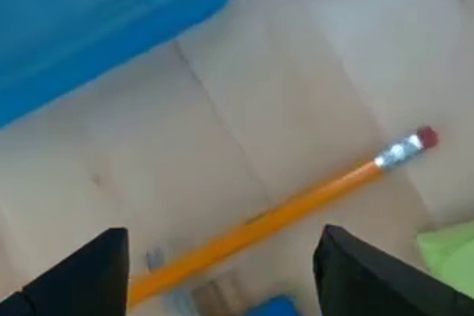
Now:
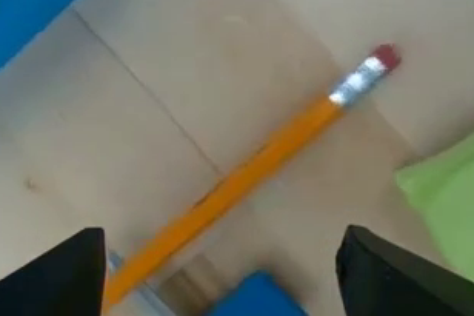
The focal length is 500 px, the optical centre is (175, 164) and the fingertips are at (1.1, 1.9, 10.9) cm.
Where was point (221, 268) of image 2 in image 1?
[249, 286]
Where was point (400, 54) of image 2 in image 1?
[438, 137]
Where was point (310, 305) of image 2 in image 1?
out of view
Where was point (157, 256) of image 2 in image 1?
[194, 264]
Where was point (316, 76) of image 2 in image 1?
[366, 141]
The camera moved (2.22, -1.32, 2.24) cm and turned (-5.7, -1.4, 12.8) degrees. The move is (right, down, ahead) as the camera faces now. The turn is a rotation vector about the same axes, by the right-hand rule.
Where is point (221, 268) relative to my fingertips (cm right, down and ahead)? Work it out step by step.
In image 1: (249, 286)
Lens distortion: small
Without the rotation = (249, 286) rotated by (5.7, 1.4, -12.8) degrees = (279, 215)
Parallax in x = 279 − 221 = 58 px
Pixels from centre = 279 − 175 = 104 px
Depth = (focal length × move right − pixels from centre × move ahead) / parallax = (500 × 2.22 − 104 × 2.24) / 58 = (1110 − 232.96) / 58 = 877.04 / 58 = 15.1 cm
Right of the camera = (x − centre x) × depth / focal length = (221 − 175) × 15.1 / 500 = 1.4 cm
Down from the camera = (y − centre y) × depth / focal length = (268 − 164) × 15.1 / 500 = 3.1 cm
Offset = (right, down, depth) − fingertips = (1.4, 3.1, 15.1) − (1.1, 1.9, 10.9) = (0.3, 1.2, 4.2) cm
Would closing now pinch that exact spot? no
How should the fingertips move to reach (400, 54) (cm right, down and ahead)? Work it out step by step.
In image 1: (438, 137)
Lens distortion: small
Without the rotation = (438, 137) rotated by (5.7, 1.4, -12.8) degrees = (440, 25)
Parallax in x = 440 − 400 = 40 px
Pixels from centre = 440 − 175 = 265 px
Depth = (focal length × move right − pixels from centre × move ahead) / parallax = (500 × 2.22 − 265 × 2.24) / 40 = (1110 − 593.6) / 40 = 516.4 / 40 = 12.9 cm
Right of the camera = (x − centre x) × depth / focal length = (400 − 175) × 12.9 / 500 = 5.8 cm
Down from the camera = (y − centre y) × depth / focal length = (54 − 164) × 12.9 / 500 = -2.8 cm
Offset = (right, down, depth) − fingertips = (5.8, -2.8, 12.9) − (1.1, 1.9, 10.9) = (4.7, -4.7, 2.0) cm
Would closing now pinch that exact spot? no
